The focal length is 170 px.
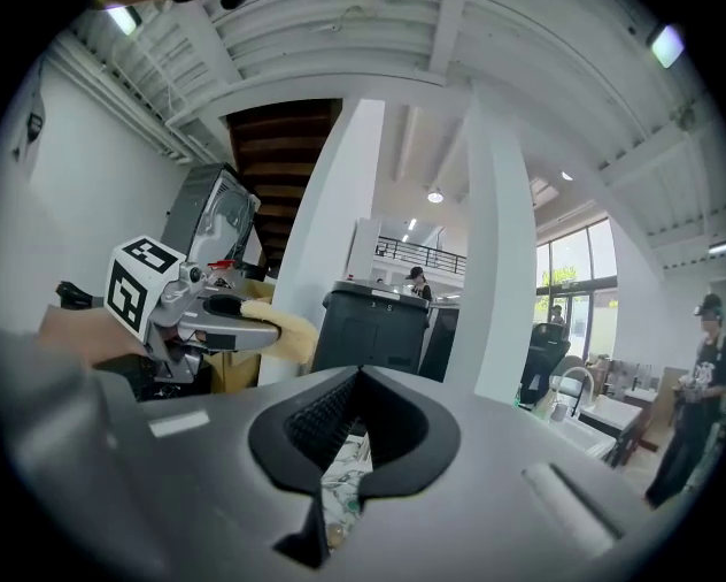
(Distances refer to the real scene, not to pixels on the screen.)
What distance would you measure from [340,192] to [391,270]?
4.486m

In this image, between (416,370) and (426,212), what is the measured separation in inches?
213.82

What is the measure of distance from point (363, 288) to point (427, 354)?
2.420ft

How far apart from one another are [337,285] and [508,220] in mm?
781

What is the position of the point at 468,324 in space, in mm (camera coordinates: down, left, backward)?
(141, -427, -638)

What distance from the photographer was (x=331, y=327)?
84.0cm

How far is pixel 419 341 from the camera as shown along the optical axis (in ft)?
2.794

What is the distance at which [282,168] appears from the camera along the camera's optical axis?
1532 mm

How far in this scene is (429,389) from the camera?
7.6cm

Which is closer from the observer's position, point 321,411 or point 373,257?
point 321,411

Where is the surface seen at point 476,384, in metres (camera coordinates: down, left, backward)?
(0.317, -0.377, -0.483)

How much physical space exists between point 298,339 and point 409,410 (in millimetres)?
139

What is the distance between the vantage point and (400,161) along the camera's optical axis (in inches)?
163.38

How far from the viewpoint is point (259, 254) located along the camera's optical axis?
251.8cm

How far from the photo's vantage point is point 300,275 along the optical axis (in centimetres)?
79.5

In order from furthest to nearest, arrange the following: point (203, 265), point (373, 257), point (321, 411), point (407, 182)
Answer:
point (407, 182), point (373, 257), point (203, 265), point (321, 411)

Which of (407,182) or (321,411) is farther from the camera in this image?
(407,182)

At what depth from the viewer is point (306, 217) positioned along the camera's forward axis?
777 mm

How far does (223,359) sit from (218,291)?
563mm

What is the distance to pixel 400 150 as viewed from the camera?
3.775 meters

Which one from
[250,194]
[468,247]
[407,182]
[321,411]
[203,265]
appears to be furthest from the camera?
[407,182]

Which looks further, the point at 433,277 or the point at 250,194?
the point at 433,277

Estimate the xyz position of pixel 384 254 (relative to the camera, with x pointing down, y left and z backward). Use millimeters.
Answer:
(-1204, -706, -5649)
